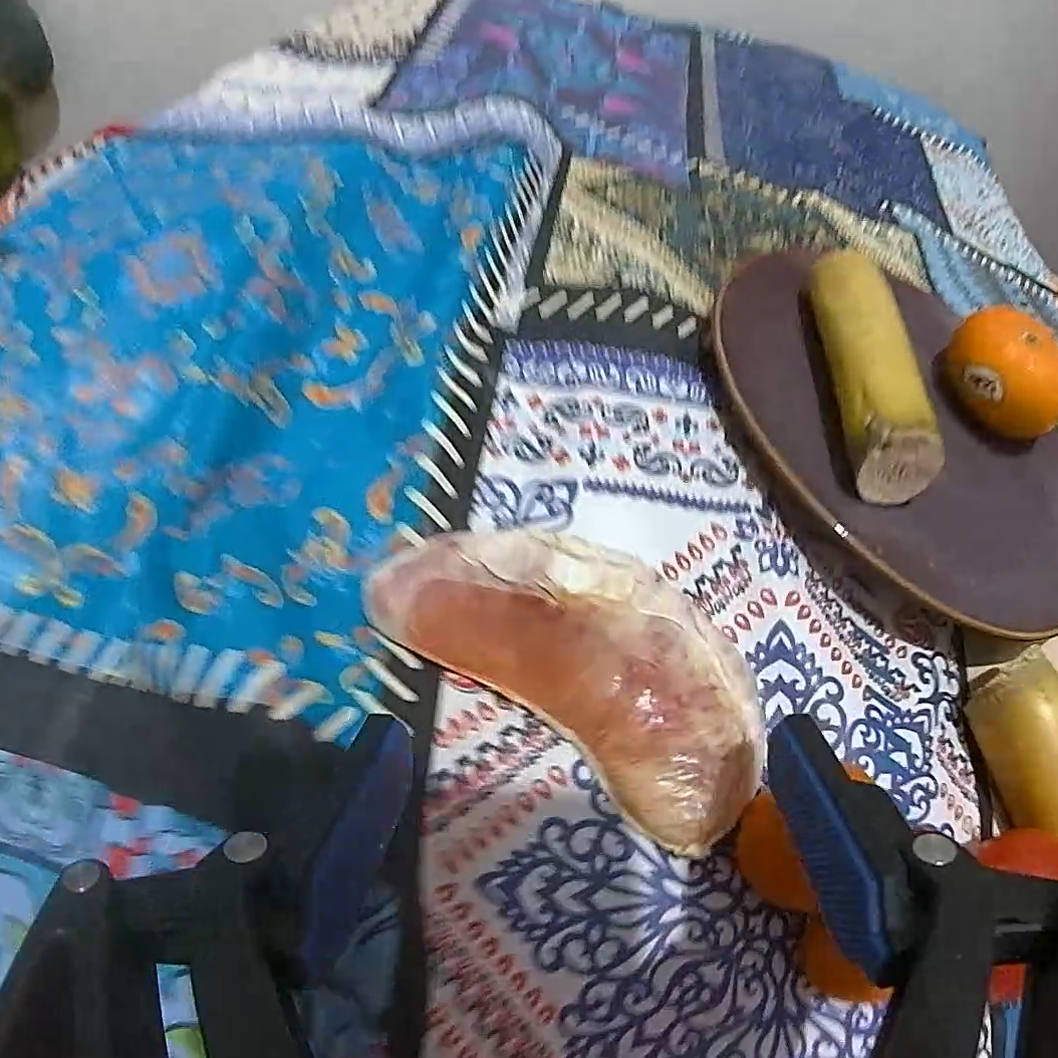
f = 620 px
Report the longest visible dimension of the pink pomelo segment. 9.9 centimetres.
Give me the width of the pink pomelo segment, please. 4.5 centimetres.
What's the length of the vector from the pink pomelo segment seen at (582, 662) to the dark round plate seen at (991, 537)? 17.2 centimetres.
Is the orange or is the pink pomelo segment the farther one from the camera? The orange.
